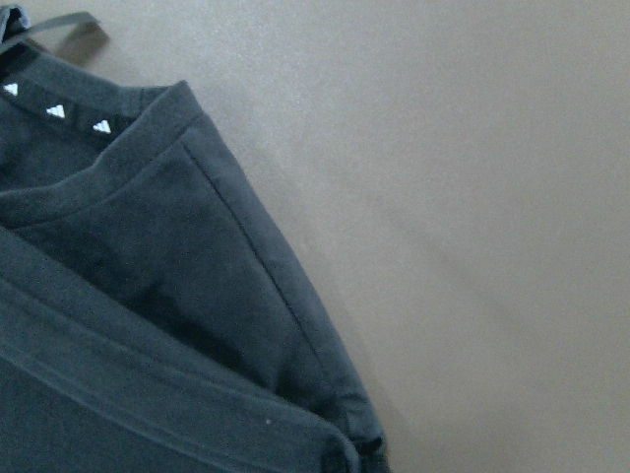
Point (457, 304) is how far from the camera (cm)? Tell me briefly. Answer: 16.7cm from the camera.
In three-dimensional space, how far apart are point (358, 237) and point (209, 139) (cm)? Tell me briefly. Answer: About 6.8cm apart.
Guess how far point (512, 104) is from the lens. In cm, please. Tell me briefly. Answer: Close to 17.8cm.
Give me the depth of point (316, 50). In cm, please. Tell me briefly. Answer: 18.9cm, roughly.
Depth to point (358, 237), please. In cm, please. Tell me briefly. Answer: The camera is 17.4cm from point (358, 237).
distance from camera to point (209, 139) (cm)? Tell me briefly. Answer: 17.3cm from the camera.
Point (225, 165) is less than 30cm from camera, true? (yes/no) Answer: Yes.
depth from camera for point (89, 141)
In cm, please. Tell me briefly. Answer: Roughly 18.1cm from the viewpoint.
